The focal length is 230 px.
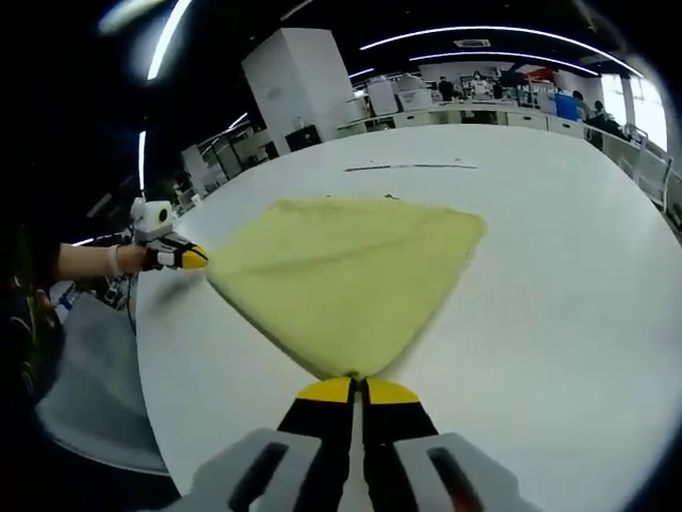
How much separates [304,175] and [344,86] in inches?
117.54

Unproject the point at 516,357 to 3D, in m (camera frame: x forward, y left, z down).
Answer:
(0.101, -0.097, 0.051)

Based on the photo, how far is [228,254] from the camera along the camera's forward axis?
31.7 cm

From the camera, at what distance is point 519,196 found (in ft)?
0.72

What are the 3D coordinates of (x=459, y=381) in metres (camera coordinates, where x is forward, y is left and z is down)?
(0.106, -0.060, 0.061)

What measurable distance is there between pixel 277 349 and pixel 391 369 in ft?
0.29

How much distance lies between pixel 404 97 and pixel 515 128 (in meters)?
1.70

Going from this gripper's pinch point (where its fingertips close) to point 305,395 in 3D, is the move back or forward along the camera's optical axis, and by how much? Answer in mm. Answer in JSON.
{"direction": "back", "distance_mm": 40}

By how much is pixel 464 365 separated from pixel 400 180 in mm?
313

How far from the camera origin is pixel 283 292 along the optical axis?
0.20m

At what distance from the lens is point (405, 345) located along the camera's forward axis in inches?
5.15

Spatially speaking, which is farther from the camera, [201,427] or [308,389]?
[201,427]

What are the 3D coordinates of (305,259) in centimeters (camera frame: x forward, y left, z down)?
(22.4, 5.0, -1.3)

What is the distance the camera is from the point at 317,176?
0.53m

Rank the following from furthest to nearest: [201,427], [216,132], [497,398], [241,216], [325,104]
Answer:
[216,132], [325,104], [241,216], [201,427], [497,398]

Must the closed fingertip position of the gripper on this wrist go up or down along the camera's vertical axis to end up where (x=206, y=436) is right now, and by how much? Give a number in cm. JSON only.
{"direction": "down", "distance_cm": 7.2}

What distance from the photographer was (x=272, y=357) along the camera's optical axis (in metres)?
0.16

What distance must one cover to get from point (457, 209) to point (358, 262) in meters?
0.14

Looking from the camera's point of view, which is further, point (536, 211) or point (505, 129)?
point (505, 129)

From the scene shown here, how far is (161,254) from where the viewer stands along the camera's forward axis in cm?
26.9

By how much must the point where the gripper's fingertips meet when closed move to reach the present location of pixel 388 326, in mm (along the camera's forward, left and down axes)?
(16, -11, -20)

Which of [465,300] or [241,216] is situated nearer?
[465,300]

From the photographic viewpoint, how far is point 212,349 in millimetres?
181

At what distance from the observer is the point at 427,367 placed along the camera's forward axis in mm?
120

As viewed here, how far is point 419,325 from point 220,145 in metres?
6.64

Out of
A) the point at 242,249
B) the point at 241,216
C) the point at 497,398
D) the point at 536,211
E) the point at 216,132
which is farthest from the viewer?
the point at 216,132

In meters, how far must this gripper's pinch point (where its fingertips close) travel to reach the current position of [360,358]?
0.009
